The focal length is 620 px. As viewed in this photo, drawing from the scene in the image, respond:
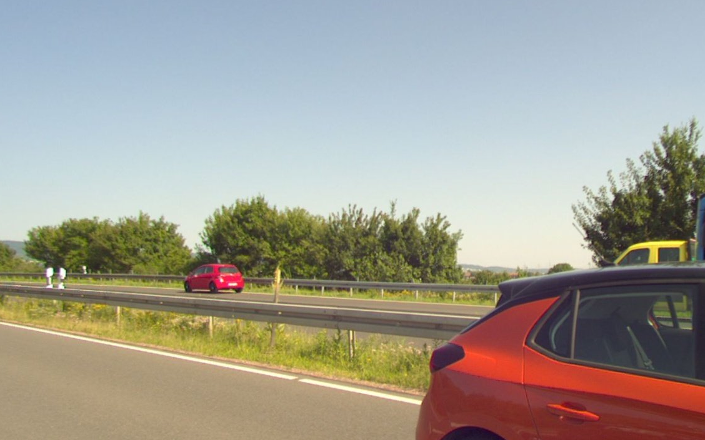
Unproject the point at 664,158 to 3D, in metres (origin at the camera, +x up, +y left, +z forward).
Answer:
(2.37, -12.31, 23.70)

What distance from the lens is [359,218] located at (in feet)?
120

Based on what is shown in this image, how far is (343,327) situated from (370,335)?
0.57m

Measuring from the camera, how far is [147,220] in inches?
2221

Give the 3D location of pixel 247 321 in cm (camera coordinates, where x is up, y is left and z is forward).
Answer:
(-169, 175, 1074)

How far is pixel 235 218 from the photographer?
141ft

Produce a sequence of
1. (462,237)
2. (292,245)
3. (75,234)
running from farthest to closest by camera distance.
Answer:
(75,234) > (292,245) > (462,237)

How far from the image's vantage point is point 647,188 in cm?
2423

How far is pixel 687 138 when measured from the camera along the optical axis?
77.2 ft

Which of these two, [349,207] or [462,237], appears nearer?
[462,237]

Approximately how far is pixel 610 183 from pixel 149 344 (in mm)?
20147

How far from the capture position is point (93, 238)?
5758 cm

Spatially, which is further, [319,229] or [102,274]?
[102,274]

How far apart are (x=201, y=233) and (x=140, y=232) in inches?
468

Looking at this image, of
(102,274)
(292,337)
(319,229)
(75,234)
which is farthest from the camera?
(75,234)

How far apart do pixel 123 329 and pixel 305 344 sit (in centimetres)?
552

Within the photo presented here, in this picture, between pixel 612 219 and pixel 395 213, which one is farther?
pixel 395 213

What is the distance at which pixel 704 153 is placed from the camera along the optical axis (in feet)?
75.3

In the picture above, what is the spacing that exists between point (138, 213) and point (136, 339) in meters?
46.7

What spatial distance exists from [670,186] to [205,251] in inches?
1250

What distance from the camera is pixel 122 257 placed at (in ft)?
177

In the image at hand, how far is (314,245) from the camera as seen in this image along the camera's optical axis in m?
39.8

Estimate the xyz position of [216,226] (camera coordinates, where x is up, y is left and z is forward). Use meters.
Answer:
(-0.46, 9.37, 44.63)
